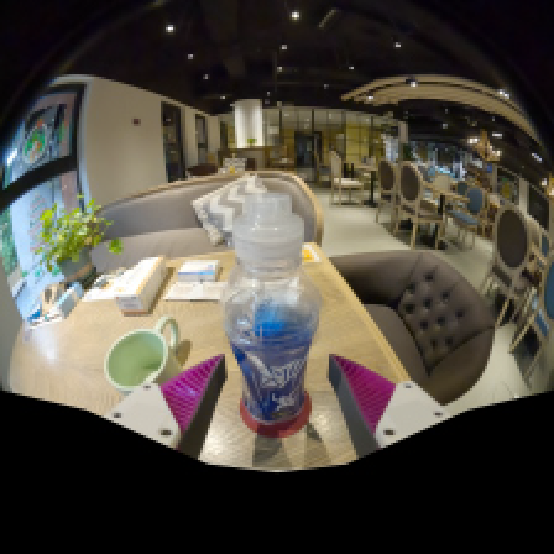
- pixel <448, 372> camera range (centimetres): 38.1
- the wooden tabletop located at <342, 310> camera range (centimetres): 39.7
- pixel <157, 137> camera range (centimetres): 244.4
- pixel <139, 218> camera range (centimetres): 133.7
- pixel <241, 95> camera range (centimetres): 365.7
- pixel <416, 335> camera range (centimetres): 62.2
